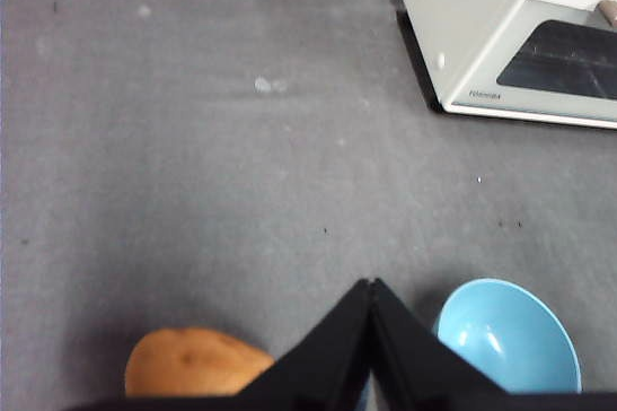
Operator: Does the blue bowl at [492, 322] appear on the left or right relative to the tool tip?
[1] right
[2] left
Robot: [1] right
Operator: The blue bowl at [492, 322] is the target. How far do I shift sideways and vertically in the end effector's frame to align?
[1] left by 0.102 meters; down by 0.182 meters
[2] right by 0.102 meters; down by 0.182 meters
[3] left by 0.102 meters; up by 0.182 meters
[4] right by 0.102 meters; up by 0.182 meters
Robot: [2] right by 0.102 meters; down by 0.182 meters
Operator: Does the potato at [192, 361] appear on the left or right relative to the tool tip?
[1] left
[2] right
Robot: [1] left
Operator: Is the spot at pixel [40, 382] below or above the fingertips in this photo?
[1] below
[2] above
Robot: [1] below
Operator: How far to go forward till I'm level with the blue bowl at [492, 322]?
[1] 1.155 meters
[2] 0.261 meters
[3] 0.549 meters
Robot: [2] 0.261 meters
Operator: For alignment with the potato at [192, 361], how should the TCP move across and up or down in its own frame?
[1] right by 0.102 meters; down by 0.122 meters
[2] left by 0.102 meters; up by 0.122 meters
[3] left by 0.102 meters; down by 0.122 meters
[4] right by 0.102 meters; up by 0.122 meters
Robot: [3] left by 0.102 meters; down by 0.122 meters
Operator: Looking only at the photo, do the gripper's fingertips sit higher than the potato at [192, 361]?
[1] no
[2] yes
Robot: [2] yes
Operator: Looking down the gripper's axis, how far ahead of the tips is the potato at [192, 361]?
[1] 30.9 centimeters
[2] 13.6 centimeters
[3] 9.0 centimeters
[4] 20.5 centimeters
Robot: [2] 13.6 centimeters
